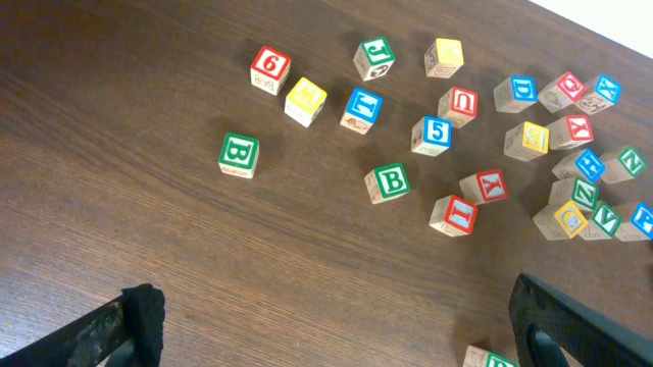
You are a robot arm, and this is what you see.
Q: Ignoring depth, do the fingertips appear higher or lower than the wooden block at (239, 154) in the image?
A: lower
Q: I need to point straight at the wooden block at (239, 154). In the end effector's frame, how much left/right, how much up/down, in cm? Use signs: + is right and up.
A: (-7.8, -3.4)
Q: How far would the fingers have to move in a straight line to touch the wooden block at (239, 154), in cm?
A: 22.4
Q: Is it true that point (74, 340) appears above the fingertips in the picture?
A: no
